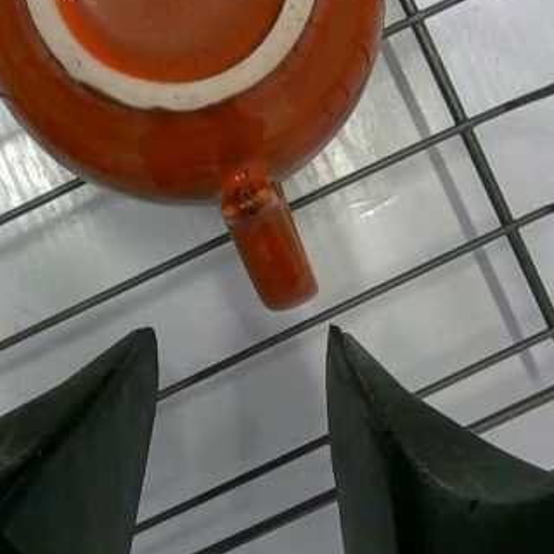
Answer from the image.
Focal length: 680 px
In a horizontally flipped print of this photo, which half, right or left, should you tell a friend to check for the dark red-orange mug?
right
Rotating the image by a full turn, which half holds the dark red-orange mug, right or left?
left
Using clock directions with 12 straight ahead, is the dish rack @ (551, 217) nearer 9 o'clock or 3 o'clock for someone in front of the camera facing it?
9 o'clock
